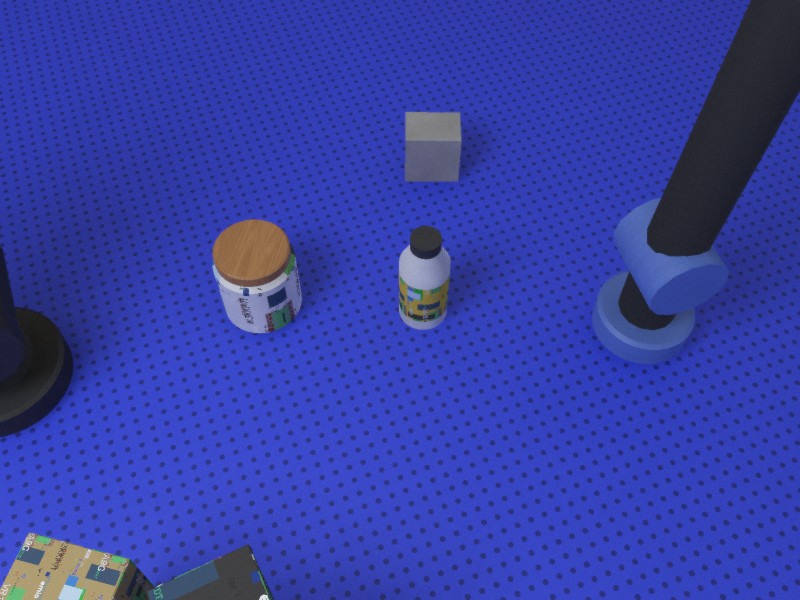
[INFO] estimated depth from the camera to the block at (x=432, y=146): 924 mm
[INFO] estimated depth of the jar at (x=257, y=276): 776 mm
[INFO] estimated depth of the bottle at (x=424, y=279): 785 mm
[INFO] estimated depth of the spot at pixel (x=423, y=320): 841 mm
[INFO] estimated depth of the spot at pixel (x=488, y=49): 1107 mm
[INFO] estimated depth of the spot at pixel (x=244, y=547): 517 mm
